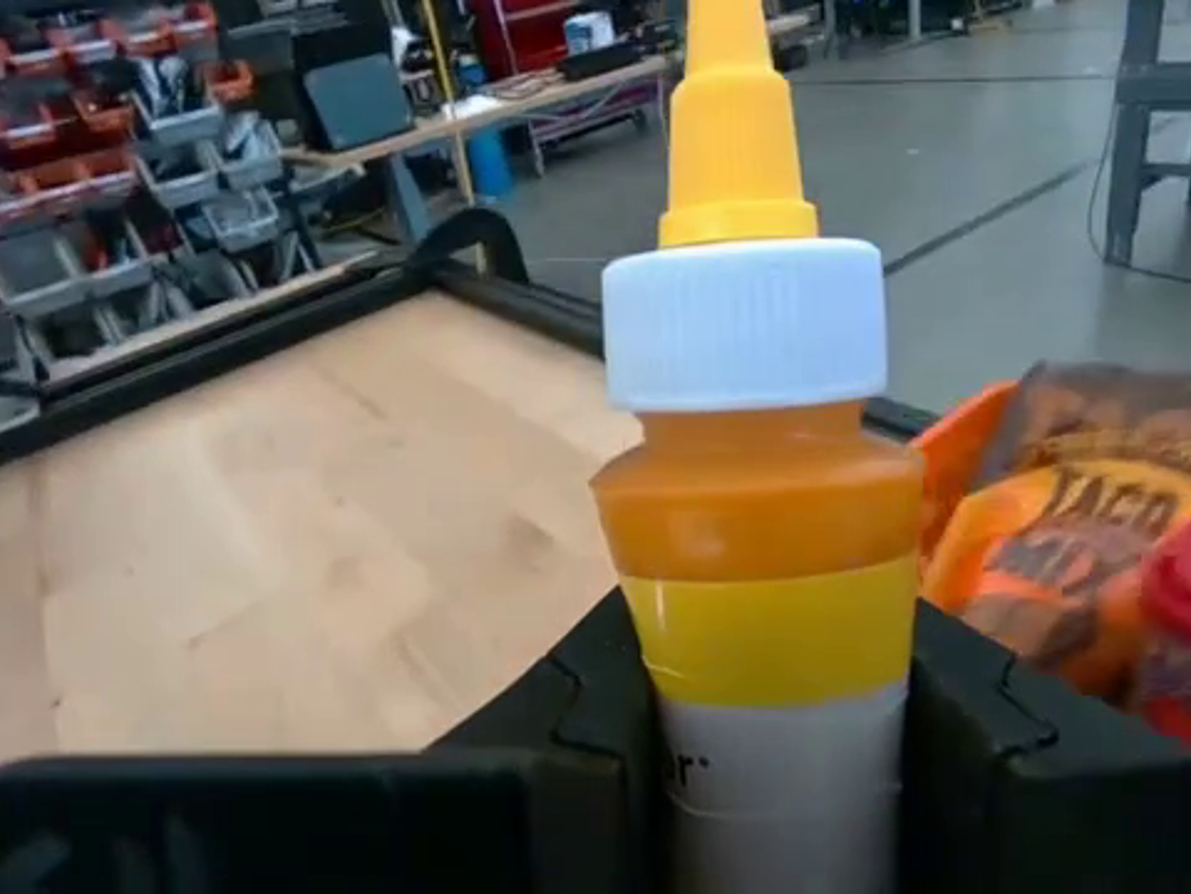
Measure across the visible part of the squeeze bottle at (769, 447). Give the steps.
Physical size ≈ 2.4 cm
Endpoints: (636, 447), (901, 447)
Size in the image = 901 - 636 = 265 px
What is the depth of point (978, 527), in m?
0.237
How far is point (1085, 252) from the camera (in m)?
2.496
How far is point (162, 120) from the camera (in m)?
1.778
